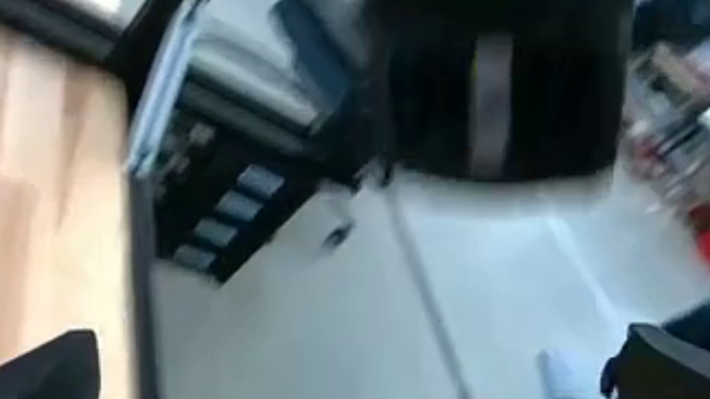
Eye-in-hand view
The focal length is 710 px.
The range from the camera to the spot at pixel (588,33) is 16.0 centimetres.
Looking through the camera, the spot at pixel (110,137) is about 56.0 centimetres away.
The real-world distance between the spot at pixel (516,33) and the spot at pixel (428,244) is approximately 297.6 centimetres.
